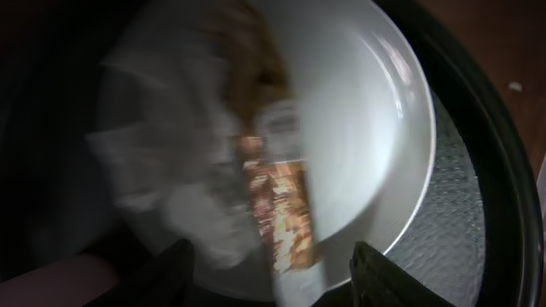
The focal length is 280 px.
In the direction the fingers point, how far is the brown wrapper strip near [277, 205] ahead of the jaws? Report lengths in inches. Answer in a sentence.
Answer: That'd be 2.1 in.
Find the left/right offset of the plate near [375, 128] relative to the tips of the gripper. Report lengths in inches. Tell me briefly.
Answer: Should be 2.5 in to the right.
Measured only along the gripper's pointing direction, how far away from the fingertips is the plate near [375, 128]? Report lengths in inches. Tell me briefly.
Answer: Around 3.5 in to go.
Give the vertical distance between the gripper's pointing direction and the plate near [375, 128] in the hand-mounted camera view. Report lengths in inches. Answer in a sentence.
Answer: Moving 0.6 in up aligns it.
